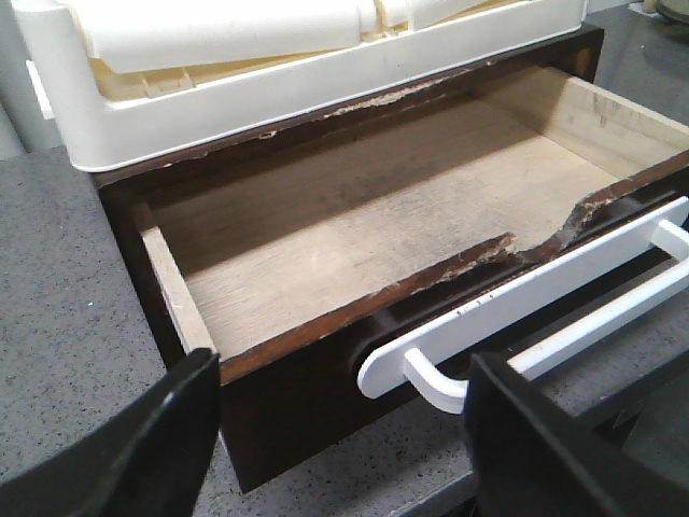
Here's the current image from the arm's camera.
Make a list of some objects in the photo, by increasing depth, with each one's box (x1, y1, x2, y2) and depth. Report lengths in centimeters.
- white plastic handle: [357, 197, 689, 414], 21.2 cm
- white roll: [64, 0, 378, 73], 22.3 cm
- white plastic tray: [12, 0, 587, 172], 23.3 cm
- brown wooden drawer box: [96, 27, 689, 490], 32.6 cm

